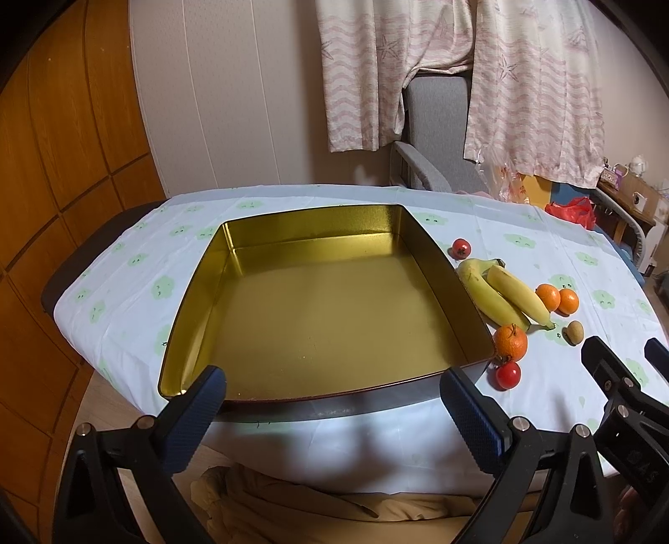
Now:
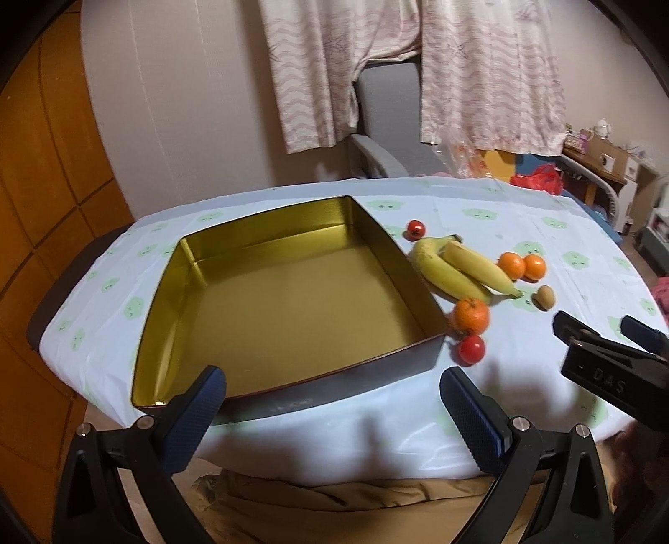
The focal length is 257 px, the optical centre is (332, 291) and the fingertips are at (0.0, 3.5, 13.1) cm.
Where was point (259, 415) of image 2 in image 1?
[295, 418]
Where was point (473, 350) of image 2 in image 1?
[510, 376]
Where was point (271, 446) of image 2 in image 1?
[304, 450]
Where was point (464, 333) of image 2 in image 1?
[503, 359]
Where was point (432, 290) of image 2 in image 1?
[479, 313]
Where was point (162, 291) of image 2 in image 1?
[199, 274]
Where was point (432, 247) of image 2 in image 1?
[477, 269]
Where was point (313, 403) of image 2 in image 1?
[353, 411]
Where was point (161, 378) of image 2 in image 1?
[189, 366]
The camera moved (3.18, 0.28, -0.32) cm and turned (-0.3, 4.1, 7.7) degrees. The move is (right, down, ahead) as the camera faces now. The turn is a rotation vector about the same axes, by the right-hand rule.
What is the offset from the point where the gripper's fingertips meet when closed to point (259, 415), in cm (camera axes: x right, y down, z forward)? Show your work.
Match in image 1: (295, 418)
Lens distortion: too large to triangulate
Depth ≈ 19.2 cm
Right of the camera ≈ -6.1 cm
Down from the camera ≈ 10.5 cm
From the fingertips = (right, down, depth) − fingertips = (-6.1, 10.5, 19.2) − (0.0, 3.5, 13.1) = (-6.1, 7.0, 6.1) cm
Between the fingers? no
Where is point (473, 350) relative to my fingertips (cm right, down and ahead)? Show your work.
Match in image 1: (510, 376)
Lens distortion: too large to triangulate
Depth ≈ 19.4 cm
Right of the camera ≈ 12.2 cm
Down from the camera ≈ 5.1 cm
From the fingertips = (right, down, depth) − fingertips = (12.2, 5.1, 19.4) − (0.0, 3.5, 13.1) = (12.2, 1.6, 6.3) cm
Between the fingers? no
